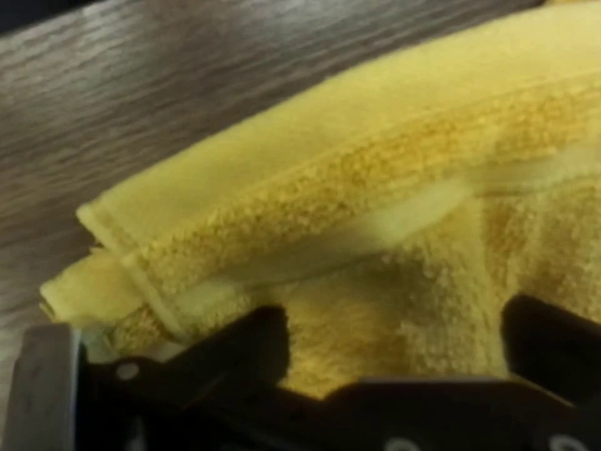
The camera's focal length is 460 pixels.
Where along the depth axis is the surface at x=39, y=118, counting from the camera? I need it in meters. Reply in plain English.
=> It's roughly 0.130 meters from the lens.
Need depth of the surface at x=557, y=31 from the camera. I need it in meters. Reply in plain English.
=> Roughly 0.117 meters.
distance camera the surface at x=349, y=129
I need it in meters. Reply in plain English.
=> I'd say 0.118 meters.
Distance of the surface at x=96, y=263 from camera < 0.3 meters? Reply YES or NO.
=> YES
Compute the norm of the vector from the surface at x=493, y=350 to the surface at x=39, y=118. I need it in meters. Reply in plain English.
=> Best guess: 0.147 meters.
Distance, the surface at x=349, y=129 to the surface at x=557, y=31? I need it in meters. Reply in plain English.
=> roughly 0.058 meters
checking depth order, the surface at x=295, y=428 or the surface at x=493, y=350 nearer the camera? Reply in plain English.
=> It's the surface at x=295, y=428.
